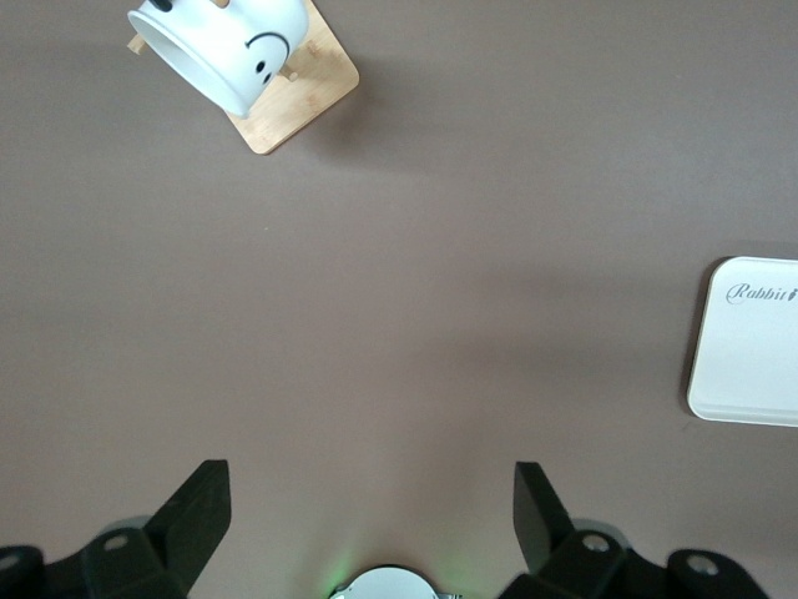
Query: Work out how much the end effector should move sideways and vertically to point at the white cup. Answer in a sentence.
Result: You'd go 0.104 metres left and 0.214 metres up.
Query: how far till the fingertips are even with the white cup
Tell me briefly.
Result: 0.168 metres in the pointing direction.
